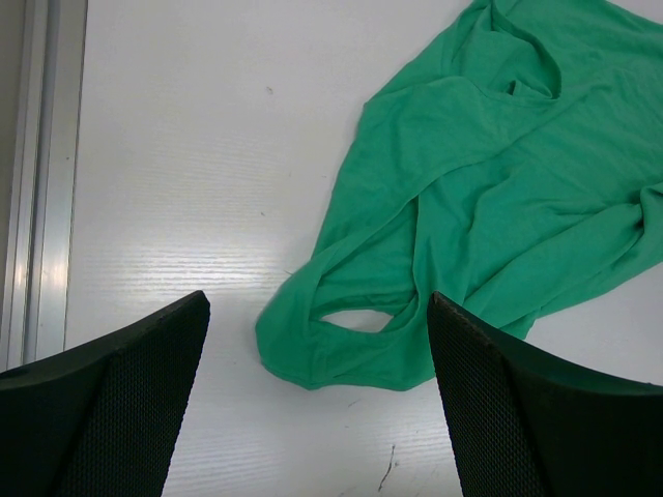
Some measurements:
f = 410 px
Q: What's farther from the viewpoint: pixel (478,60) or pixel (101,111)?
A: pixel (478,60)
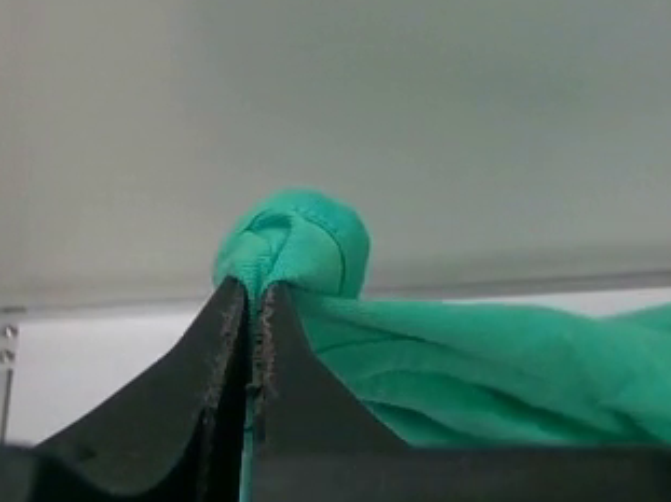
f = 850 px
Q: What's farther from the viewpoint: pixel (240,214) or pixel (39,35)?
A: pixel (240,214)
